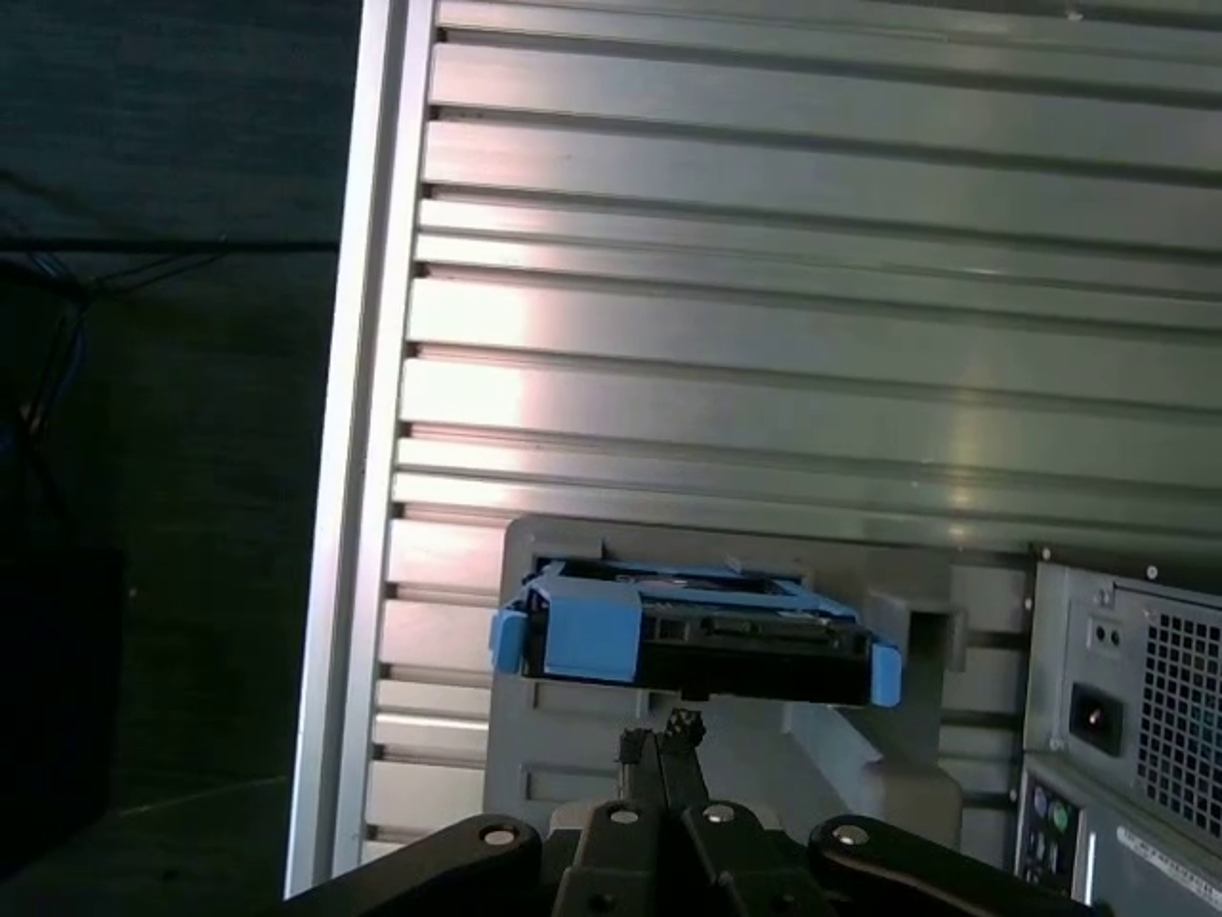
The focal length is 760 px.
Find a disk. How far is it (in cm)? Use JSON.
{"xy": [699, 642], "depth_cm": 21.6}
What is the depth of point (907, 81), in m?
0.373
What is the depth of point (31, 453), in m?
1.097
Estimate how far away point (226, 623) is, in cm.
119.5
